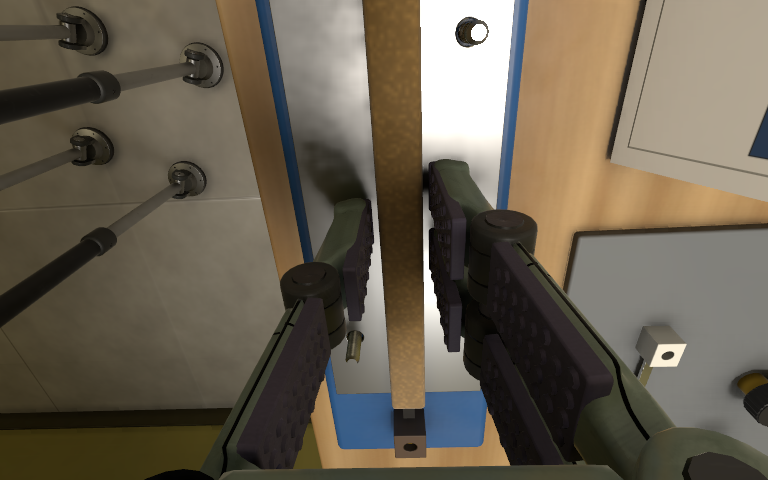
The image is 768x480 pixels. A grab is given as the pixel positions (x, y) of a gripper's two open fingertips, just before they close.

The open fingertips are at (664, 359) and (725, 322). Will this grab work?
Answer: No

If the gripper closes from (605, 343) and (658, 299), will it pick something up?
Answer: No

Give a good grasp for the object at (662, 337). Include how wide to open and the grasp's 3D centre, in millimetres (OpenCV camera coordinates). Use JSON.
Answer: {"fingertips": [[622, 340], [687, 340]], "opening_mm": 39, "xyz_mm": [164, 61, 234]}

